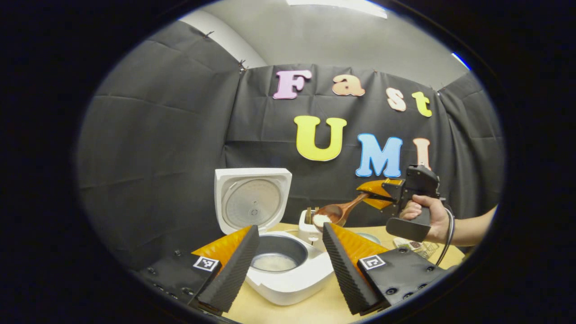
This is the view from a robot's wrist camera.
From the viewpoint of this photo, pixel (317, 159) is 0.925 m away.
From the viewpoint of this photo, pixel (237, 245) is 0.096 m away.
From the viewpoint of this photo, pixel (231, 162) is 1.016 m away.
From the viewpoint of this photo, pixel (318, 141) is 0.943 m away.
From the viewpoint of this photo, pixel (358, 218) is 0.864 m away.
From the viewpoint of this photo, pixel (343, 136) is 0.902 m away.
